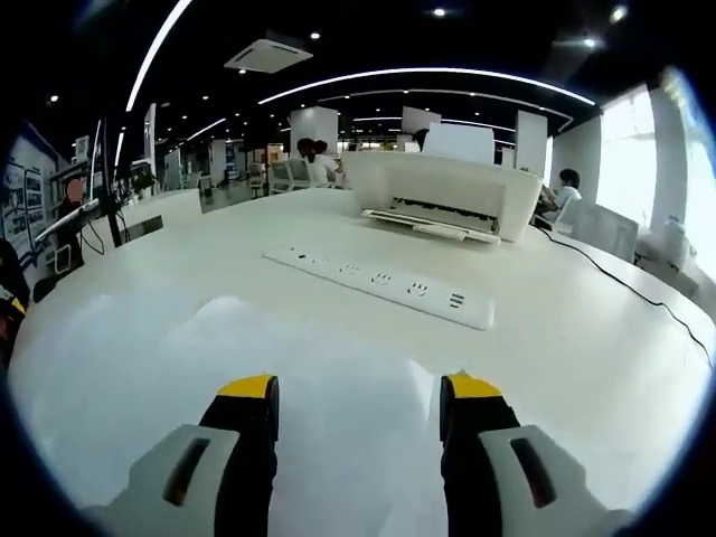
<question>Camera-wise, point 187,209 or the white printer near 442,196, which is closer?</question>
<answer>the white printer near 442,196</answer>
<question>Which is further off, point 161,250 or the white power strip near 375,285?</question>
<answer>point 161,250</answer>
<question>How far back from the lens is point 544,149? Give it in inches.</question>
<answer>129.4 in</answer>
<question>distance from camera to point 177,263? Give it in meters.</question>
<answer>0.295 m</answer>
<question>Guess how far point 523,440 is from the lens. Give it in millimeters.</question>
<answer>46 mm</answer>
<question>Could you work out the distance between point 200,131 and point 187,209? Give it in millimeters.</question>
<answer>4484 mm</answer>
